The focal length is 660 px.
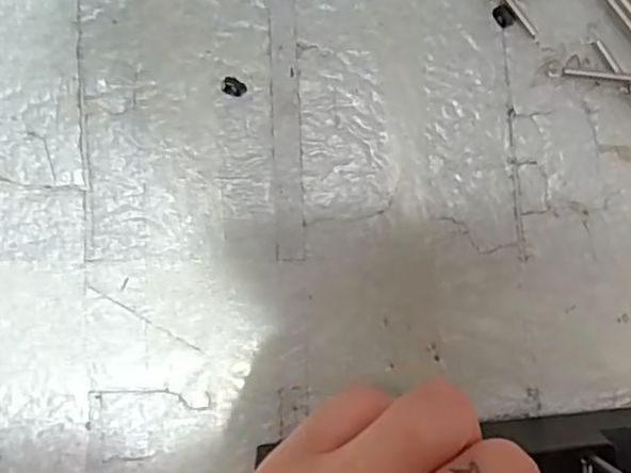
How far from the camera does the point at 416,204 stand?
0.21m

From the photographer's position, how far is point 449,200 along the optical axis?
0.708 feet

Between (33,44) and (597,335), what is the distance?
20.7cm

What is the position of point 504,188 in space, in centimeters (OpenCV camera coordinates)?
(6.3, -1.6, 21.8)

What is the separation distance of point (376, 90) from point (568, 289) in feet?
0.30

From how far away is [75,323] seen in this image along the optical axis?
208 millimetres

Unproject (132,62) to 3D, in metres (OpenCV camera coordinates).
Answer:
(-0.059, -0.056, 0.213)

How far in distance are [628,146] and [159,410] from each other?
0.18 m

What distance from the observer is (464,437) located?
0.16m

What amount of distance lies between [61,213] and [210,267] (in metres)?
0.05

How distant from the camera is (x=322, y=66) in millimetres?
216

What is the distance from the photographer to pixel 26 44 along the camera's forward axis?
213 mm

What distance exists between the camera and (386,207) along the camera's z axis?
0.705 feet

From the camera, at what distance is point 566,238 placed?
0.22 meters

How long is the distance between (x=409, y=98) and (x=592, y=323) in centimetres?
9.5

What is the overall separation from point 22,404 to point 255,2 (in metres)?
0.15

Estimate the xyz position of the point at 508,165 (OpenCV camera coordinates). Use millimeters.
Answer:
(64, -24, 218)

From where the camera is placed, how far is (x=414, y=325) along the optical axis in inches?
8.42
